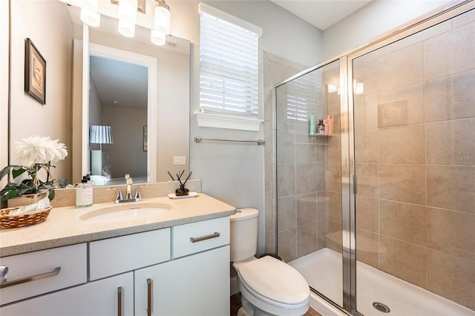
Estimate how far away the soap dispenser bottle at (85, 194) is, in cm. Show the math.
Opposite edges: (84, 176), (84, 207)
Actual size ≈ 17.0 cm
Apparent size = 207 − 176 = 31 px
Focal length ≈ 200 px
Distance = focal length × actual size / apparent size = 200 × 17.0 / 31 = 109.7 cm
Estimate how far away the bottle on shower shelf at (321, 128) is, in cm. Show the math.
Opposite edges: (321, 119), (320, 134)
Actual size ≈ 16.2 cm
Apparent size = √((321 − 320)² + (134 − 119)²) = 15 px
Distance = focal length × actual size / apparent size = 200 × 16.2 / 15 = 216.0 cm
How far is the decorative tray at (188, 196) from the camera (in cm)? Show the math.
Opposite edges: (167, 196), (198, 194)
Actual size ≈ 21.2 cm
Apparent size = √((198 − 167)² + (196 − 194)²) = 31 px
Distance = focal length × actual size / apparent size = 200 × 21.2 / 31 = 136.8 cm
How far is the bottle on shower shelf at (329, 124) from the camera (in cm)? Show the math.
Opposite edges: (328, 115), (329, 135)
Actual size ≈ 21.2 cm
Apparent size = √((329 − 328)² + (135 − 115)²) = 20 px
Distance = focal length × actual size / apparent size = 200 × 21.2 / 20 = 212.0 cm
